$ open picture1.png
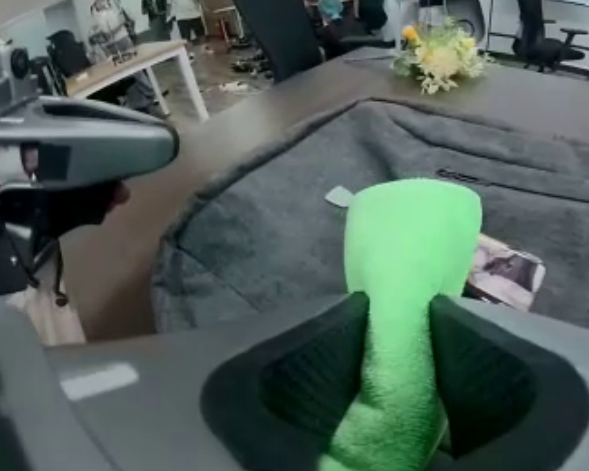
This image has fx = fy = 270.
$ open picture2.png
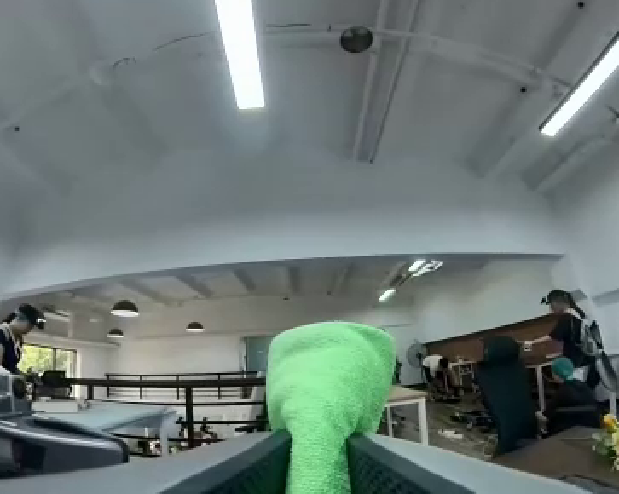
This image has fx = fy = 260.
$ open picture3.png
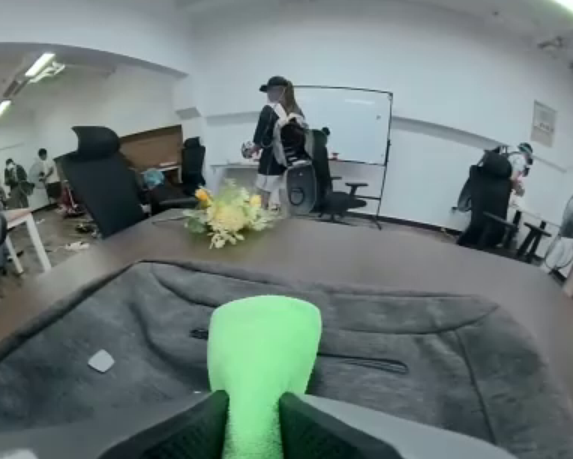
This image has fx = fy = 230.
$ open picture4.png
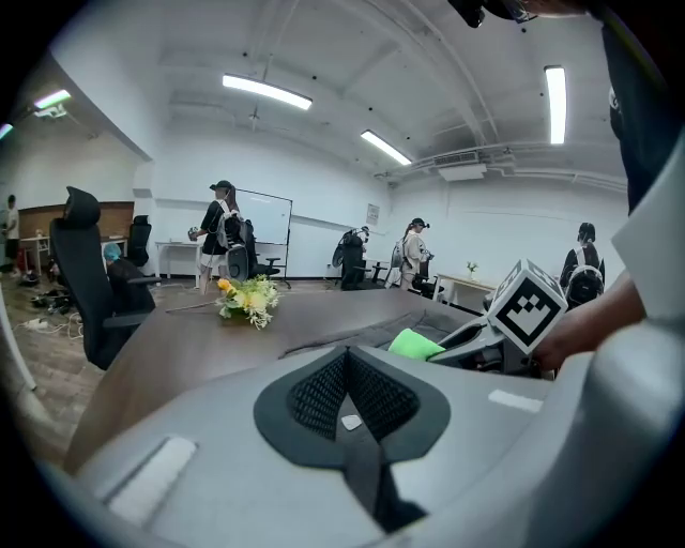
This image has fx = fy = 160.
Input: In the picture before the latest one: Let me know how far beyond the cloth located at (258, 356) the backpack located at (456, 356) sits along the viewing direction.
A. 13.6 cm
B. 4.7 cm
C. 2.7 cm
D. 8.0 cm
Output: C
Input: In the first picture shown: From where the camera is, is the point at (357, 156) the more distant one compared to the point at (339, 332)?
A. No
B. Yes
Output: B
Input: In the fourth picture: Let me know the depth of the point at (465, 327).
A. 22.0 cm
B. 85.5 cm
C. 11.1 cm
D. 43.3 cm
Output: A
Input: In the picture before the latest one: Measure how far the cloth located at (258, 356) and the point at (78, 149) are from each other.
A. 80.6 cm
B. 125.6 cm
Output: B
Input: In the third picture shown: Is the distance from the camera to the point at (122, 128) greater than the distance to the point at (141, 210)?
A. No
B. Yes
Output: B
